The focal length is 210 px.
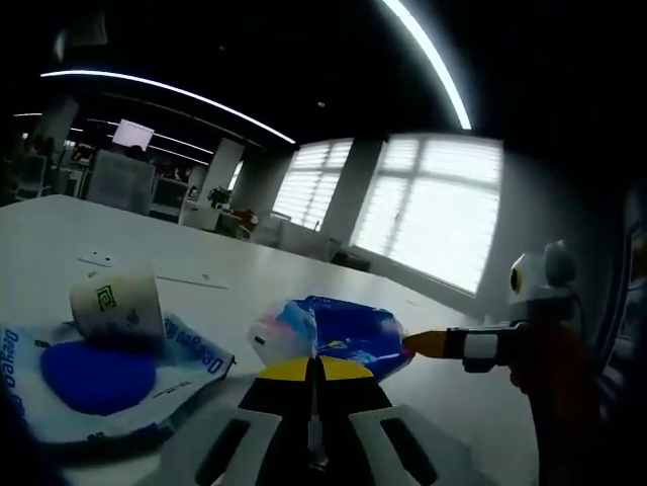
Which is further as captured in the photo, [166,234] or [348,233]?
[348,233]

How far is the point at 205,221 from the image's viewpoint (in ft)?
8.974

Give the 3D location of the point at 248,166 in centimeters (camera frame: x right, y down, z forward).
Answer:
(-210.1, -270.8, 574.3)

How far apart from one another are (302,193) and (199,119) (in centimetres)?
330.5

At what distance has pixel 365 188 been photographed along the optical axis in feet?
9.142

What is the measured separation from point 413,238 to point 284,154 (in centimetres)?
384.9

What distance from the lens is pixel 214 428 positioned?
0.045 metres

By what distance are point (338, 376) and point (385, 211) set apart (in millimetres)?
2623

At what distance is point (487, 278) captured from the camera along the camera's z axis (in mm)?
1450

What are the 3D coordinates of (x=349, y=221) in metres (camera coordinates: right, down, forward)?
(0.415, -0.498, 2.887)

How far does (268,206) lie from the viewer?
459.3 centimetres

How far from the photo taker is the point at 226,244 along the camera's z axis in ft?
2.437

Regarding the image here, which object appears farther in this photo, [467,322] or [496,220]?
[496,220]

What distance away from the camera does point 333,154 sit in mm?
3529

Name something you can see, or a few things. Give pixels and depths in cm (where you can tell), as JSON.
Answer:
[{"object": "blue plastic packet", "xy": [343, 339], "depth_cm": 14.5}, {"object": "white paper cup", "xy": [115, 304]}]

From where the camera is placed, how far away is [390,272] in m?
2.245

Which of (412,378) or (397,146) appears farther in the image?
(397,146)

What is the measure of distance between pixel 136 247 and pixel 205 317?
0.916 ft
